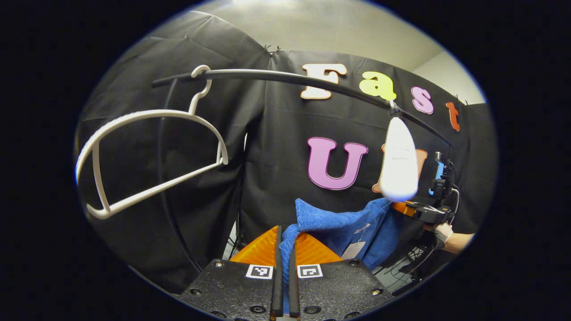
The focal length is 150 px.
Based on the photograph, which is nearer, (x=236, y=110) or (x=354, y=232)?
(x=354, y=232)

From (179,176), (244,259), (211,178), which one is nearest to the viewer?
(244,259)

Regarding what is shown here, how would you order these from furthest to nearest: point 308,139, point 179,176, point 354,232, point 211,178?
point 308,139, point 211,178, point 179,176, point 354,232

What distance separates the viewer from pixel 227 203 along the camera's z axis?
719mm

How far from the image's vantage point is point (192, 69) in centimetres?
34.6

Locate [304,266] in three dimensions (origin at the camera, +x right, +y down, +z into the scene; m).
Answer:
(0.011, 0.070, 0.063)

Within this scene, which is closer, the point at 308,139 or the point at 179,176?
the point at 179,176

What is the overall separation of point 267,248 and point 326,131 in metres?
0.686

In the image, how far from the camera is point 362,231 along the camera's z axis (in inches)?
6.14

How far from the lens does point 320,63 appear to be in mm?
652

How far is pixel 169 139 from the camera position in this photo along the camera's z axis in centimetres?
37.0

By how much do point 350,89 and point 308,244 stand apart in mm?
226

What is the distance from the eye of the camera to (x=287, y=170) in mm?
767

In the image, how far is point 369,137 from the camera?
2.054ft

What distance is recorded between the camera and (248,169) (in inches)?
32.62

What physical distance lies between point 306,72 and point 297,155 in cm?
57.4

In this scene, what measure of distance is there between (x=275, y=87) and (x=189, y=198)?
0.797 meters

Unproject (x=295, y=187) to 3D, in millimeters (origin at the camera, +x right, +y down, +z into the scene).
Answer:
(57, 157, 765)

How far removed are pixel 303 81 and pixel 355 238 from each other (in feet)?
0.832

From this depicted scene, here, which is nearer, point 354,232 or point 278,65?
point 354,232

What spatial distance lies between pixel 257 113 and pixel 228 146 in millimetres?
260

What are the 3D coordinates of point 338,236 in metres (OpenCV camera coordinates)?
(0.064, 0.102, 0.141)

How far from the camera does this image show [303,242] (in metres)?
0.100
